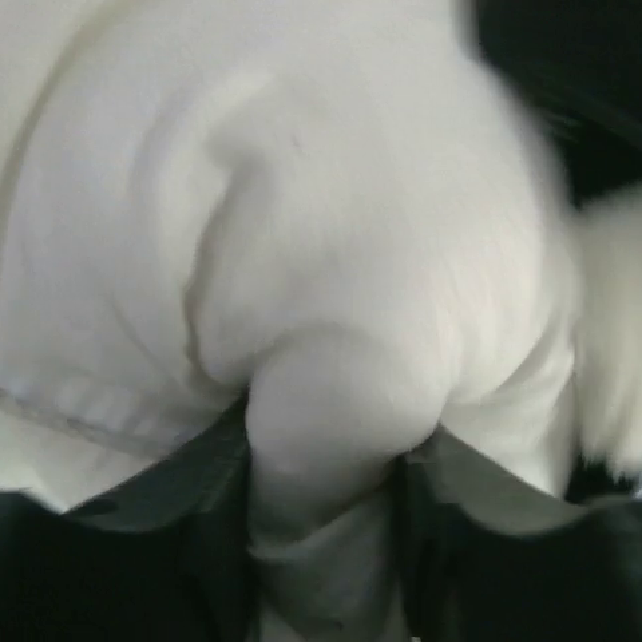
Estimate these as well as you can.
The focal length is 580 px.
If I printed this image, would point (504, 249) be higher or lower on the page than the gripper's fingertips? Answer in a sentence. In the image, point (504, 249) appears higher than the gripper's fingertips.
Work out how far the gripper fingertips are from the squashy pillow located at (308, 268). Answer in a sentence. Measured at the fingertips, my distance to the squashy pillow located at (308, 268) is 5.7 centimetres.
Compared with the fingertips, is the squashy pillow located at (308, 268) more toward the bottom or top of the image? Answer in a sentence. The squashy pillow located at (308, 268) is nearer the top of the image than the fingertips.
